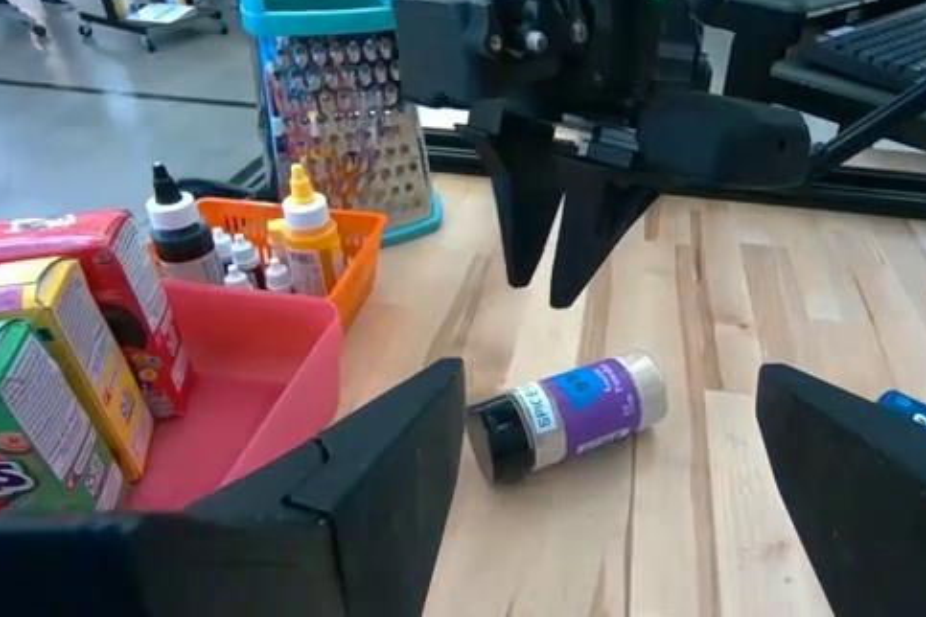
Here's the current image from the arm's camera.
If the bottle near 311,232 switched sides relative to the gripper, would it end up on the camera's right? Yes
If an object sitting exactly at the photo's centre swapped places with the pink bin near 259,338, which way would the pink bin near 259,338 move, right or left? Right
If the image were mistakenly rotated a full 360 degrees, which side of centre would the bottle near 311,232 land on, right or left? Left
